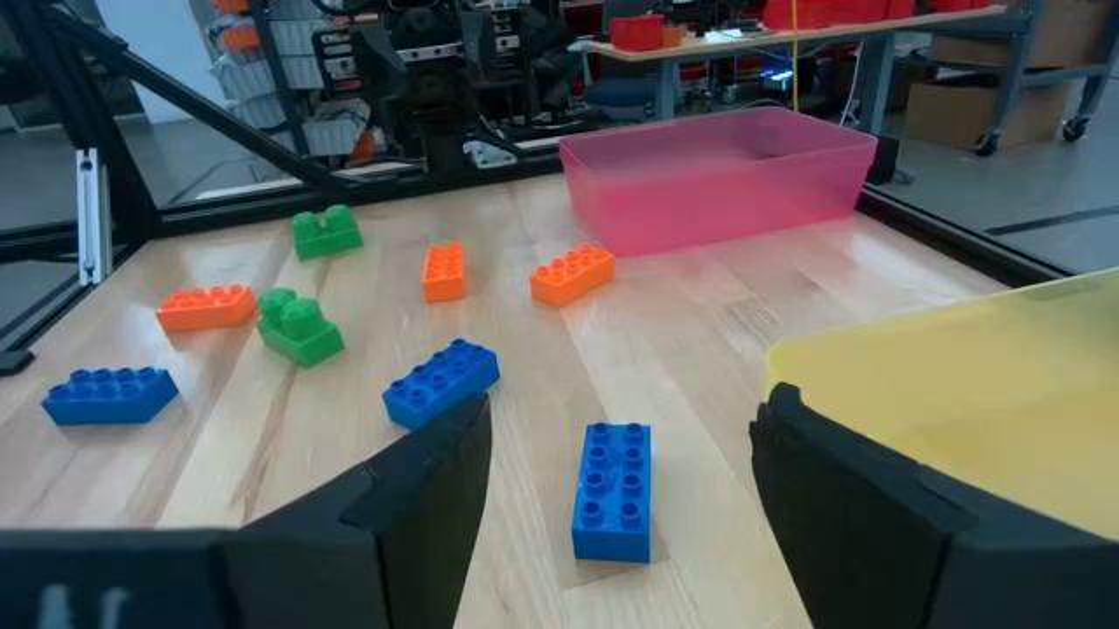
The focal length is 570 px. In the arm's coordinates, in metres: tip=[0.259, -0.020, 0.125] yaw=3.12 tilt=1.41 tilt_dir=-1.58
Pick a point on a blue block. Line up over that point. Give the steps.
Blue block: pixel (612, 518)
Spot straight below the gripper: below the image
Gap right in the image ≈ -0.003 m
Gap up in the image ≈ 0.074 m
Image right, in the arm's axes = (cos(yaw), sin(yaw)) = (cos(3.12), sin(3.12)) = (-1.000, 0.022)
Image up, in the arm's axes = (-sin(yaw), cos(yaw)) = (-0.022, -1.000)
Move = gap right × image right + gap up × image up = -0.003 × (-1.000, 0.022) + 0.074 × (-0.022, -1.000) = (0.001, -0.074) m
Goal = tip + move = (0.259, -0.020) + (0.001, -0.074) = (0.260, -0.094) m
Distance to move = √(0.001² + (-0.074)²) = 0.074 m
Lined up to begin with (within 0.02 m)? 0.074 ≥ 0.02, so no
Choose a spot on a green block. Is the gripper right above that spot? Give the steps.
Green block: pixel (301, 334)
Spot straight below the gripper: below the image
Gap right in the image ≈ -0.196 m
Gap up in the image ≈ 0.233 m
Image right, in the arm's axes = (cos(yaw), sin(yaw)) = (cos(3.12), sin(3.12)) = (-1.000, 0.022)
Image up, in the arm's axes = (-sin(yaw), cos(yaw)) = (-0.022, -1.000)
Move = gap right × image right + gap up × image up = -0.196 × (-1.000, 0.022) + 0.233 × (-0.022, -1.000) = (0.191, -0.237) m
Goal = tip + move = (0.259, -0.020) + (0.191, -0.237) = (0.450, -0.257) m
Distance to move = √(0.191² + (-0.237)²) = 0.304 m
Lined up (within 0.02 m)? 0.304 ≥ 0.02, so no
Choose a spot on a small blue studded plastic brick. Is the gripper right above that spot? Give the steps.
Small blue studded plastic brick: pixel (107, 395)
Spot straight below the gripper: below the image
Gap right in the image ≈ -0.298 m
Gap up in the image ≈ 0.184 m
Image right, in the arm's axes = (cos(yaw), sin(yaw)) = (cos(3.12), sin(3.12)) = (-1.000, 0.022)
Image up, in the arm's axes = (-sin(yaw), cos(yaw)) = (-0.022, -1.000)
Move = gap right × image right + gap up × image up = -0.298 × (-1.000, 0.022) + 0.184 × (-0.022, -1.000) = (0.294, -0.191) m
Goal = tip + move = (0.259, -0.020) + (0.294, -0.191) = (0.553, -0.211) m
Distance to move = √(0.294² + (-0.191)²) = 0.351 m
Lined up (within 0.02 m)? 0.351 ≥ 0.02, so no
